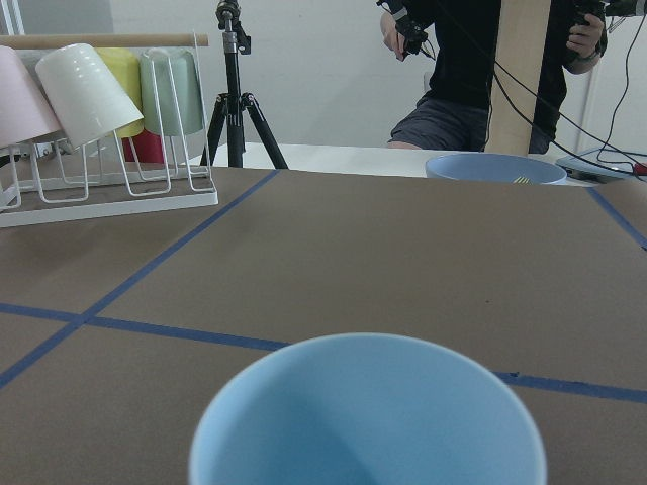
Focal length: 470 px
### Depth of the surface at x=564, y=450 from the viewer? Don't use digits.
two hundred five millimetres

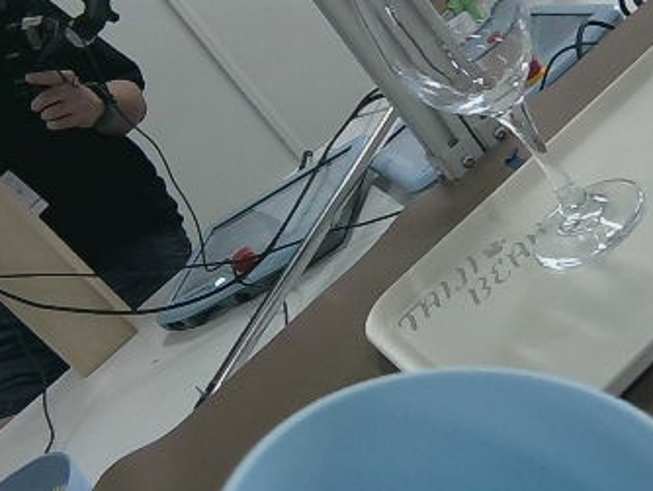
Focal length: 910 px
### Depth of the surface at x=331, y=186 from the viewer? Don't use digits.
one thousand eighty millimetres

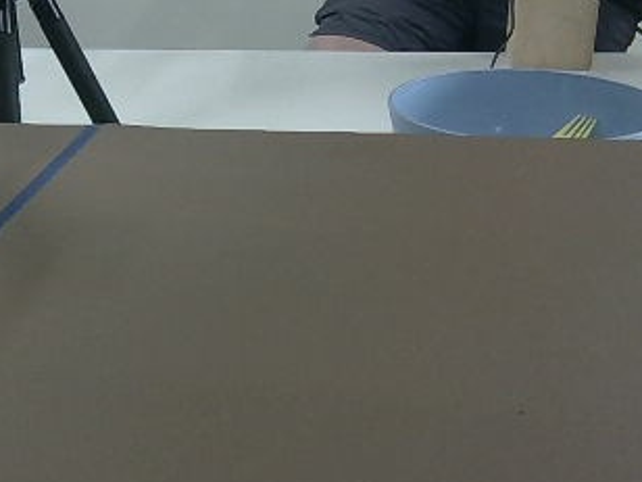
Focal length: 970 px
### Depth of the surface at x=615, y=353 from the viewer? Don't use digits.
three hundred ninety-six millimetres

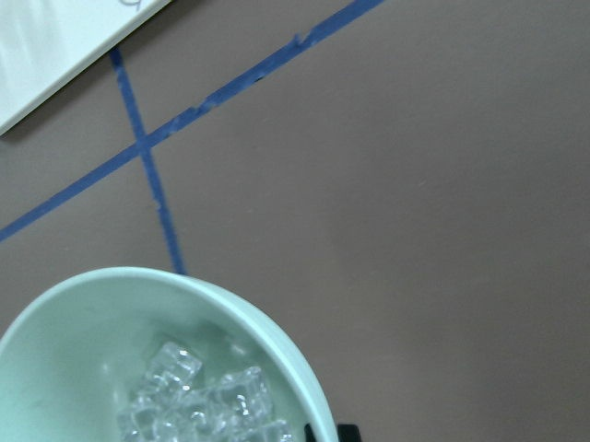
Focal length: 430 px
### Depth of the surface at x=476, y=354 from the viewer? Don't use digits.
two hundred eleven millimetres

